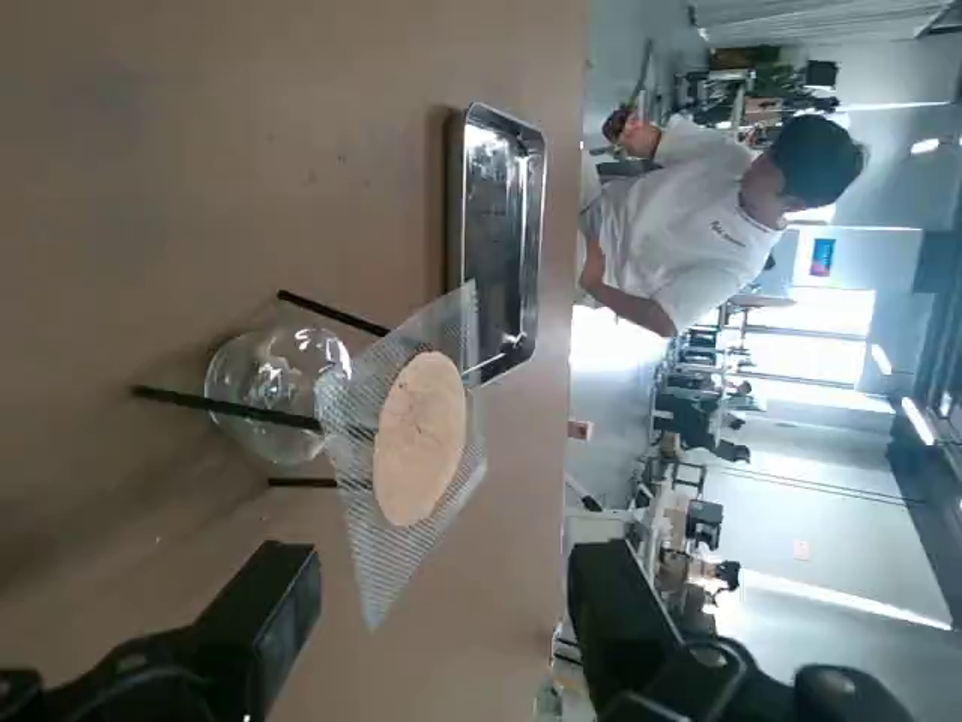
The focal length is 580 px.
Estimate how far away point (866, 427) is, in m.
5.895
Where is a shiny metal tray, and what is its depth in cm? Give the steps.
Pixel: (496, 151)
Edge pixels: (493, 377), (497, 110)
Span in the image = sqrt((497 - 493)**2 + (377 - 110)**2) = 267 px
Physical span ~ 26.8 cm
Depth = focal length * physical span / span in the image = 580 * 26.8 / 267 = 58.2 cm
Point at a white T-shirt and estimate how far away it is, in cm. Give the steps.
Pixel: (683, 247)
Edge pixels: (639, 178), (745, 283)
Span in the image = sqrt((745 - 639)**2 + (283 - 178)**2) = 149 px
Physical span ~ 41.7 cm
Depth = focal length * physical span / span in the image = 580 * 41.7 / 149 = 162.3 cm
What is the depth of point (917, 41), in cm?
525.7
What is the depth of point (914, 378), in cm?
566.4
